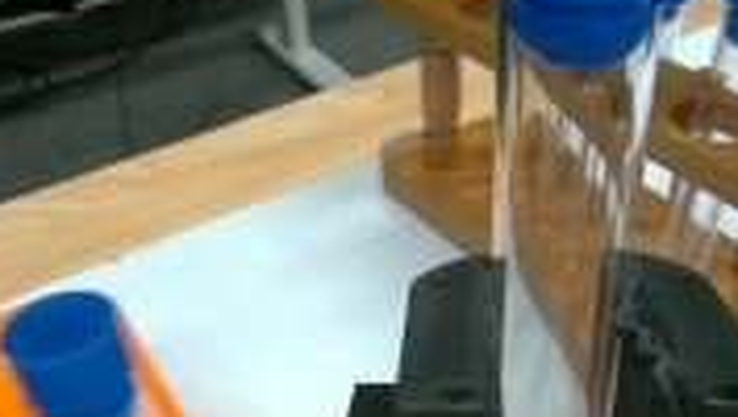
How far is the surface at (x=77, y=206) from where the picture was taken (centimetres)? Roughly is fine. About 41 centimeters.
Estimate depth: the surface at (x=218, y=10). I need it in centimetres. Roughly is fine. Roughly 214 centimeters from the viewpoint.
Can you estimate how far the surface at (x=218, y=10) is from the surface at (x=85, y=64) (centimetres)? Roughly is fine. I get 34 centimeters.
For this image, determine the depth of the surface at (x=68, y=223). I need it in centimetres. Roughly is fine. Approximately 40 centimeters.
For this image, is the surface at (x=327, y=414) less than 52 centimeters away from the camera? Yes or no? yes
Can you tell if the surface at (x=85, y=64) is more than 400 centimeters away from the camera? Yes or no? no
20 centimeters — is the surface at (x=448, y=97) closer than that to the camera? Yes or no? no
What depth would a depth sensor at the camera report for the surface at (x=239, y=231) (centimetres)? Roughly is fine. Looks like 35 centimeters.
